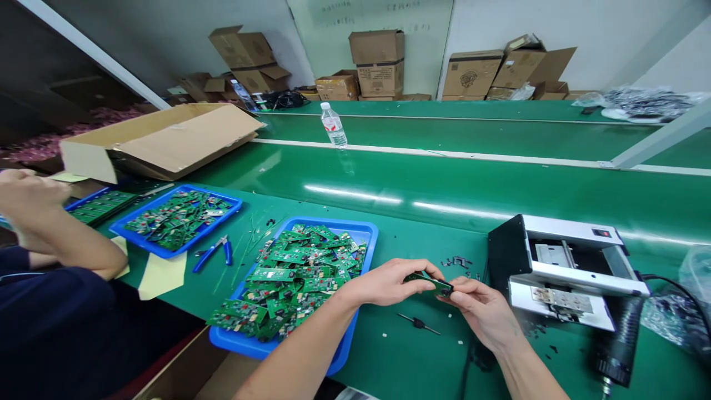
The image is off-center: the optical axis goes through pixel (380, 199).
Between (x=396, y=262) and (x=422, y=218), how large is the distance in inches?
9.59

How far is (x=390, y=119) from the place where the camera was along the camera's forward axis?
3.016 feet

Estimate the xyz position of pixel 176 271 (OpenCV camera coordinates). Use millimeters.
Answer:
(-533, 249, 456)

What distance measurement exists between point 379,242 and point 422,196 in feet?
1.05

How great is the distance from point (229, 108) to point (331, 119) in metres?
0.50

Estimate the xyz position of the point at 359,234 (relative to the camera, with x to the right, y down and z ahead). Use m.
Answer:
(-0.049, 0.119, 0.448)

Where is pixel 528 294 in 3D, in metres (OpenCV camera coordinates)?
(0.239, 0.201, 0.280)

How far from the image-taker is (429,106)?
111.9cm

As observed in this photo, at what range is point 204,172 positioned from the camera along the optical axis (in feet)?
2.77

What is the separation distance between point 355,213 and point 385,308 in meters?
0.29

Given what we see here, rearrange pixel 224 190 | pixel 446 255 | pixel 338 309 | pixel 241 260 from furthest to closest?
pixel 224 190, pixel 241 260, pixel 446 255, pixel 338 309

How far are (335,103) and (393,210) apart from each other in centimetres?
128.4

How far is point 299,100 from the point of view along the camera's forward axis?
4.202 ft

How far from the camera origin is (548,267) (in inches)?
9.55

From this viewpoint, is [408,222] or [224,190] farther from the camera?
[224,190]

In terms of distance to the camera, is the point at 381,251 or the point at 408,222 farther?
the point at 408,222

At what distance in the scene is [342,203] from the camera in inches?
22.01

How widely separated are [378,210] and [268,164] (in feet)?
3.03

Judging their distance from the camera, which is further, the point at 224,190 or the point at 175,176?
the point at 175,176

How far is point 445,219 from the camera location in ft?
1.61

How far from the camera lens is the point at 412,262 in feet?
0.92

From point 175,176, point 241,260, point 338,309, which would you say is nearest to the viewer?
point 338,309

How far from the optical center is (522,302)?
273 millimetres
